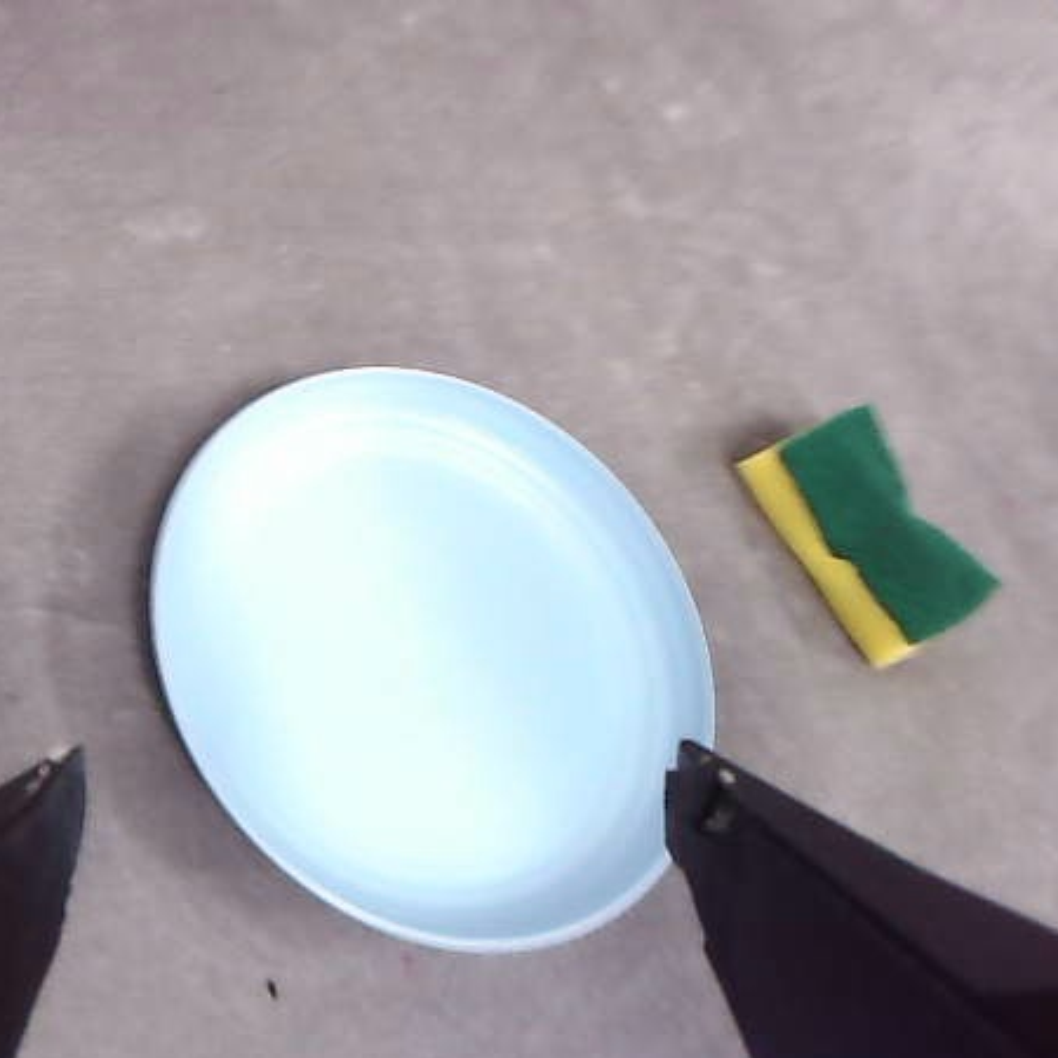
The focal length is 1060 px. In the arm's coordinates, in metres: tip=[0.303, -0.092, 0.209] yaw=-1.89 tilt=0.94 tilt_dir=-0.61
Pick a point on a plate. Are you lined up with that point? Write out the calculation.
Plate: pixel (433, 647)
Spot straight below the gripper: (111, 1033)
Error right in the picture ~ 0.093 m
Error up in the picture ~ 0.123 m
Picture right, in the arm's axes = (cos(yaw), sin(yaw)) = (cos(-1.89), sin(-1.89)) = (-0.314, -0.949)
Picture up, in the arm's axes = (-sin(yaw), cos(yaw)) = (0.949, -0.314)
Move = error right * picture right + error up * picture up = 0.093 * (-0.314, -0.949) + 0.123 * (0.949, -0.314) = (0.088, -0.127) m
New position = tip + move = (0.303, -0.092) + (0.088, -0.127) = (0.391, -0.219) m
Distance to move = sqrt(0.088**2 + (-0.127)**2) = 0.155 m
Lined up (within 0.02 m)? 0.155 >= 0.02, so no
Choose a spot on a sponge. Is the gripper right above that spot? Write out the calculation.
Sponge: pixel (896, 581)
Spot straight below the gripper: (111, 1033)
Error right in the picture ~ 0.289 m
Error up in the picture ~ 0.176 m
Picture right, in the arm's axes = (cos(yaw), sin(yaw)) = (cos(-1.89), sin(-1.89)) = (-0.314, -0.949)
Picture up, in the arm's axes = (-sin(yaw), cos(yaw)) = (0.949, -0.314)
Move = error right * picture right + error up * picture up = 0.289 * (-0.314, -0.949) + 0.176 * (0.949, -0.314) = (0.076, -0.330) m
New position = tip + move = (0.303, -0.092) + (0.076, -0.330) = (0.379, -0.422) m
Distance to move = sqrt(0.076**2 + (-0.330)**2) = 0.339 m
Lined up (within 0.02 m)? 0.339 >= 0.02, so no
